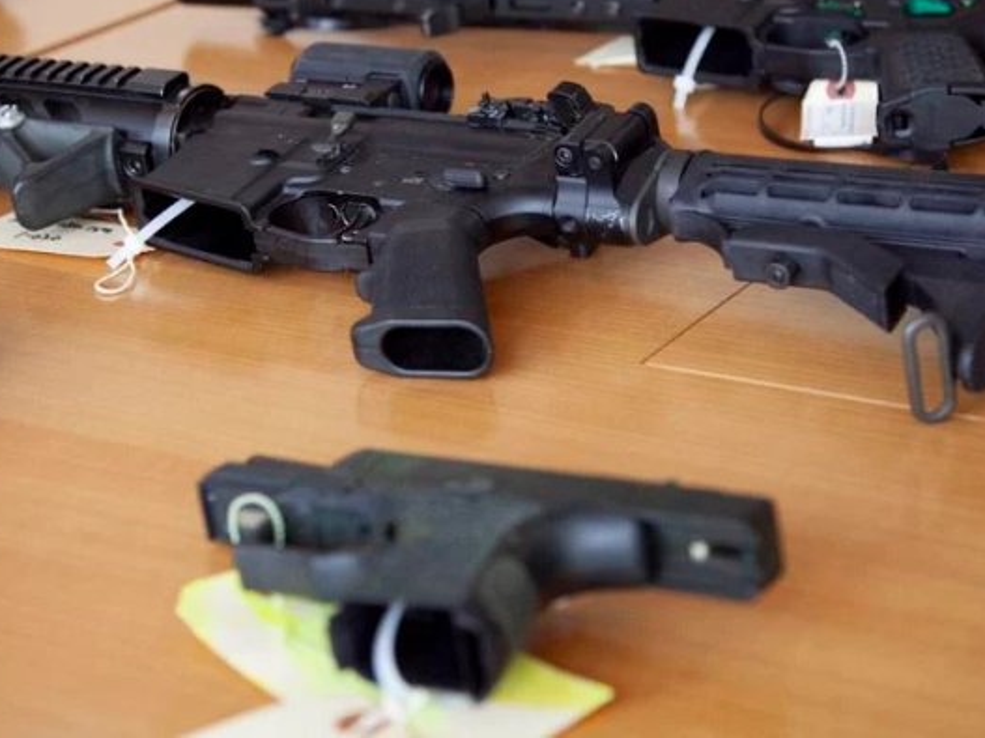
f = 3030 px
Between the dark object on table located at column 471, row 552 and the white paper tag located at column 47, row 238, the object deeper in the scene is the white paper tag.
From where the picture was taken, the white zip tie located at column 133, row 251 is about 1.45 m away.
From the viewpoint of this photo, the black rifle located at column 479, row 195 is 1.37 m away.
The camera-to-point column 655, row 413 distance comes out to 1.27 m.
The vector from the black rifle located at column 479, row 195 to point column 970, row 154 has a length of 0.29 m.
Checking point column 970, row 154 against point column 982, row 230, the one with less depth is point column 982, row 230.
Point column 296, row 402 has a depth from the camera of 1.31 m.
